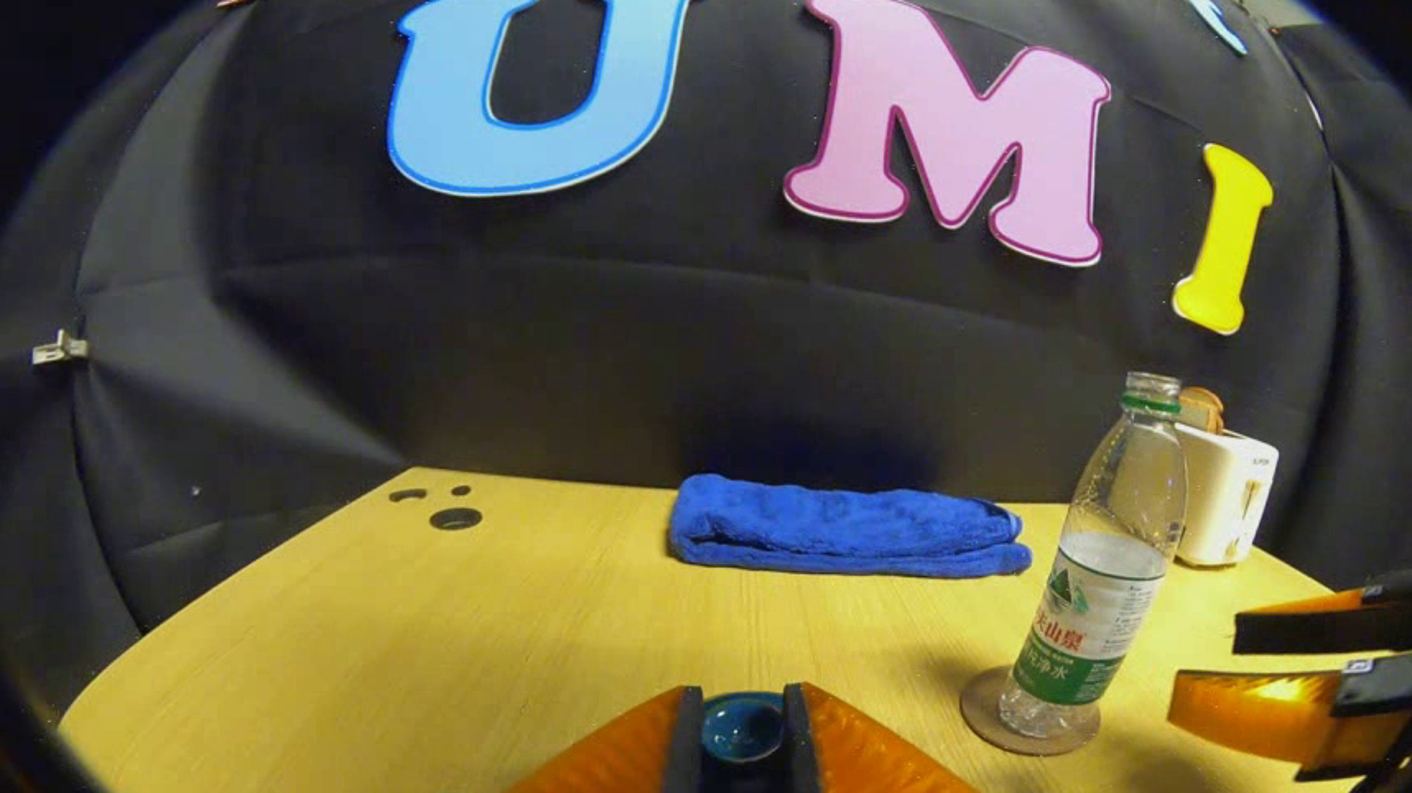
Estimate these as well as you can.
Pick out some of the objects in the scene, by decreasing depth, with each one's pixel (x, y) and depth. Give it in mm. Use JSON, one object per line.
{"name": "blue towel", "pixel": [716, 520], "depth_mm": 471}
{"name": "clear plastic bottle", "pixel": [1123, 528], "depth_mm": 192}

